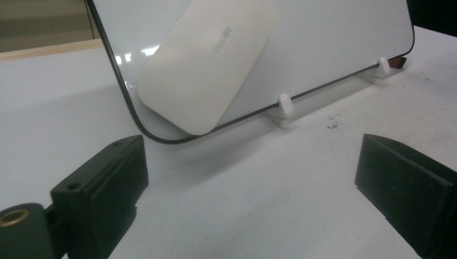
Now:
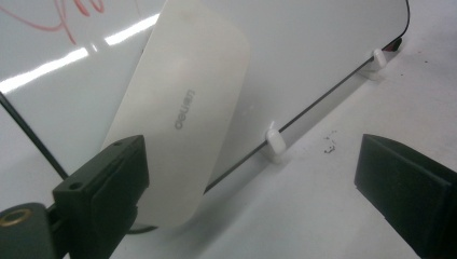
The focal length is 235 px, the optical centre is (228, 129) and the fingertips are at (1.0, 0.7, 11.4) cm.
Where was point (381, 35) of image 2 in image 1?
[387, 48]
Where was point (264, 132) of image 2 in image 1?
[277, 95]
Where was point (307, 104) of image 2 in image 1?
[317, 84]
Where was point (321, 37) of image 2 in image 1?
[335, 33]
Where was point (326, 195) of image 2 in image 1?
[324, 157]
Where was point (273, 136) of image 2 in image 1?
[284, 100]
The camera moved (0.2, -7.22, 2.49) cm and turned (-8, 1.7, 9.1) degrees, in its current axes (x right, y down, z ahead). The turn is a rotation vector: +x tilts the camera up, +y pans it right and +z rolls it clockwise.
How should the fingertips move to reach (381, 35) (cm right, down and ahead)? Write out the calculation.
Match in image 1: (387, 48)
Lens distortion: small
Without the rotation = (387, 48) rotated by (8, -1.7, -9.1) degrees = (369, -14)
Shift in y = -14 - 35 = -49 px
Pixels from centre = -14 - 129 = -143 px
Depth = (focal length * move down - pixels from centre * move ahead) / shift = (235 * (-7.22) - (-143) * 2.49) / (-49) = (-1696.7 - (-356.07)) / (-49) = -1340.63 / (-49) = 27.4 cm
Right of the camera ~ 18.0 cm
Down from the camera ~ -11.1 cm
From the fingertips = (right, down, depth) - fingertips = (18.0, -11.1, 27.4) - (1.0, 0.7, 11.4) = (17.0, -11.8, 16.0) cm
Would the fingertips close on that exact spot? no
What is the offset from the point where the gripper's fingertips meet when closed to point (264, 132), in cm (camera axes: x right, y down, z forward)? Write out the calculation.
Match in image 1: (277, 95)
Lens distortion: small
Without the rotation = (277, 95) rotated by (8, -1.7, -9.1) degrees = (262, 54)
Shift in y = 54 - 132 = -78 px
Pixels from centre = 54 - 129 = -75 px
Depth = (focal length * move down - pixels from centre * move ahead) / shift = (235 * (-7.22) - (-75) * 2.49) / (-78) = (-1696.7 - (-186.75)) / (-78) = -1509.95 / (-78) = 19.4 cm
Right of the camera = (x - centre x) * depth / focal length = (264 - 228) * 19.4 / 235 = 3.0 cm
Down from the camera = (y - centre y) * depth / focal length = (132 - 129) * 19.4 / 235 = 0.2 cm
From the fingertips = (right, down, depth) - fingertips = (3.0, 0.2, 19.4) - (1.0, 0.7, 11.4) = (2.0, -0.5, 8.0) cm
Would the fingertips close on that exact spot? no
